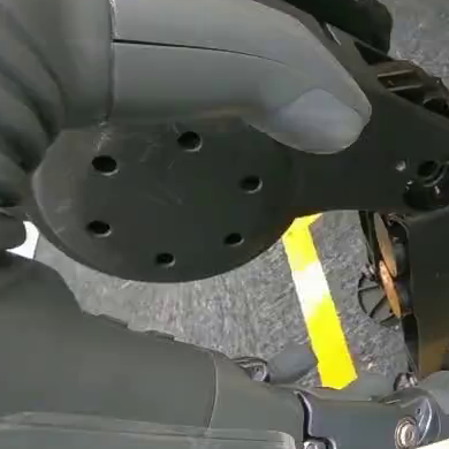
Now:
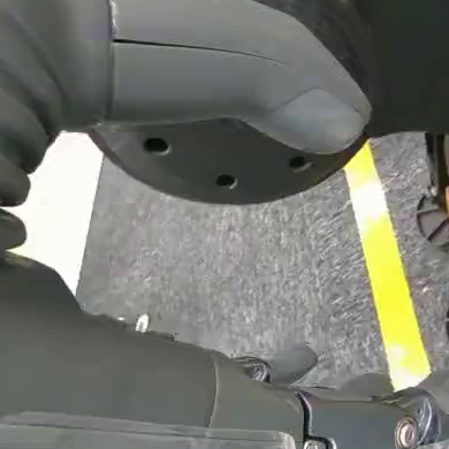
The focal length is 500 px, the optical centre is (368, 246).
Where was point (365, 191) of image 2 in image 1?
[307, 273]
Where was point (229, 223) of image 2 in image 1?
[170, 313]
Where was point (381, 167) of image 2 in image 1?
[321, 249]
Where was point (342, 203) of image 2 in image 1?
[285, 286]
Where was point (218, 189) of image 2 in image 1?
[156, 267]
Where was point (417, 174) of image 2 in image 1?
[356, 254]
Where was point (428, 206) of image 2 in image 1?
[368, 284]
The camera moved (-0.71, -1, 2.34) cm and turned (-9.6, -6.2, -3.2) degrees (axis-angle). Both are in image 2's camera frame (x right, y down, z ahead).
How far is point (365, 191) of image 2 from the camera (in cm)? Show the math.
In image 1: (307, 273)
Lens distortion: small
With the camera's turn undone = (307, 273) rotated by (9.6, 6.2, 3.2) degrees = (362, 187)
Shift in y = 187 - 191 = -4 px, too small to triangulate
Depth by eye ≈ 95.0 cm
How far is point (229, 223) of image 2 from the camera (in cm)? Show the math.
In image 1: (170, 313)
Lens distortion: small
With the camera's turn undone = (170, 313) rotated by (9.6, 6.2, 3.2) degrees = (230, 219)
Shift in y = 219 - 223 = -4 px, too small to triangulate
Depth by eye ≈ 117.3 cm
